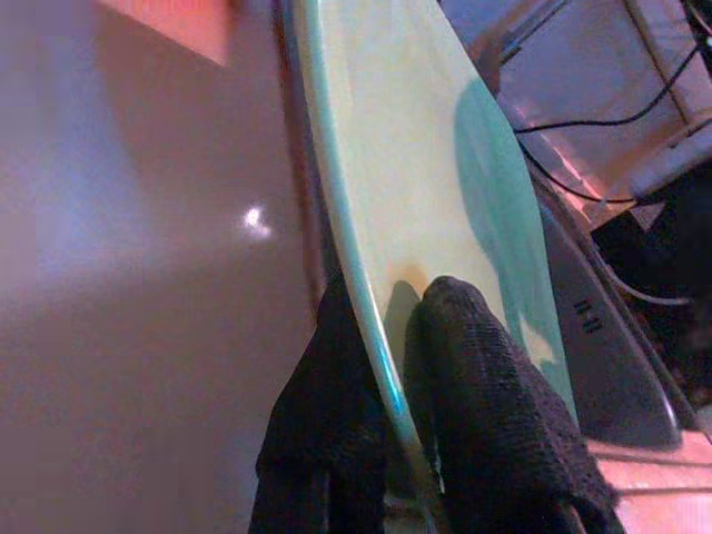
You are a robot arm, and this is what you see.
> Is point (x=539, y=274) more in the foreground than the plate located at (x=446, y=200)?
nope
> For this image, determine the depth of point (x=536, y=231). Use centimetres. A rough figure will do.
Maybe 24 centimetres.
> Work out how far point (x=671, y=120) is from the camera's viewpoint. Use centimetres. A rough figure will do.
Approximately 68 centimetres.
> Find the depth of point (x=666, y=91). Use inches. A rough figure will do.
Maybe 25 inches.
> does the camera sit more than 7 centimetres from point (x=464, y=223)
yep
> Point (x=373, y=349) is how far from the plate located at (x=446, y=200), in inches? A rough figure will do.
Somewhere around 4 inches.
